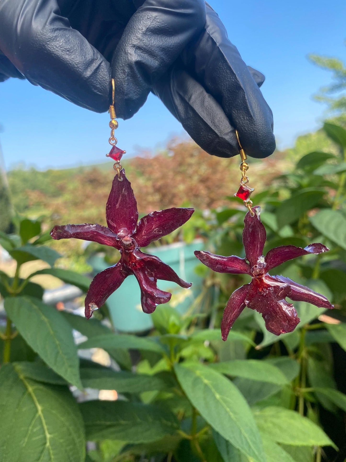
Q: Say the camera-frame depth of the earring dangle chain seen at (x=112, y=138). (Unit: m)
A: 0.153 m
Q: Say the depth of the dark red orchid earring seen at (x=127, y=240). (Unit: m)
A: 0.144 m
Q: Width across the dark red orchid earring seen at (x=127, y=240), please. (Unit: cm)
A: 4.8 cm
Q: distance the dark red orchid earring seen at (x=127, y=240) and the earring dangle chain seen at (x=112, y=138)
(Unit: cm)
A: 3.8 cm
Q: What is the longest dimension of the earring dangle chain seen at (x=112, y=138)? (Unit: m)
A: 0.036 m
